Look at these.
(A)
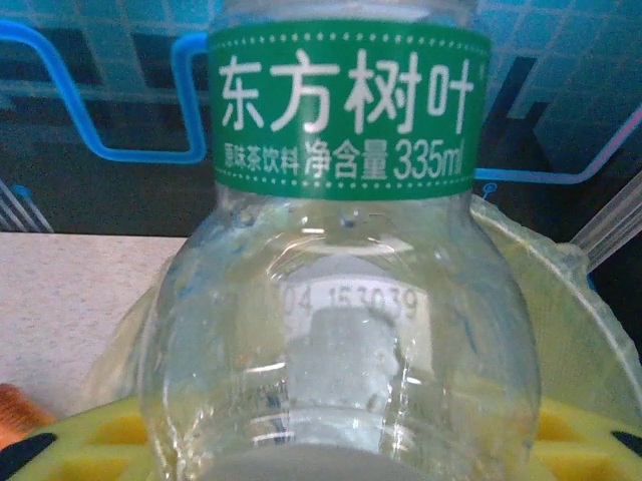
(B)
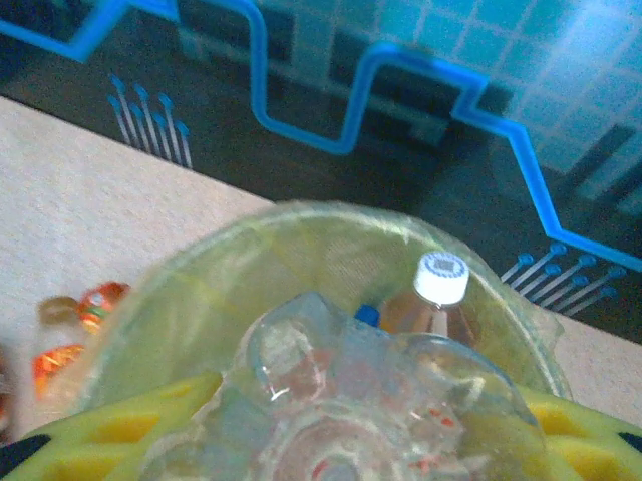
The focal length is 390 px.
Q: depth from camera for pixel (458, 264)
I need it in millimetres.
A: around 237 mm
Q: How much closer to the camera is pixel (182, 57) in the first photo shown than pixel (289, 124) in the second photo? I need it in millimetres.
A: 117 mm
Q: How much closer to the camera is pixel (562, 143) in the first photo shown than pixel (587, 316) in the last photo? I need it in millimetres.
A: 113 mm
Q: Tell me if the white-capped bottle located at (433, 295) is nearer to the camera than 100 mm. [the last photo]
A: no
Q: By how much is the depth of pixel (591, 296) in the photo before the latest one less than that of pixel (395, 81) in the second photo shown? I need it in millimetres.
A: 154 mm
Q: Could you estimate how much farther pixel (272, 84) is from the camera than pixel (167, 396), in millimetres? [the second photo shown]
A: around 361 mm
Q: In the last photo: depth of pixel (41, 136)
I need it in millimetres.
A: around 616 mm
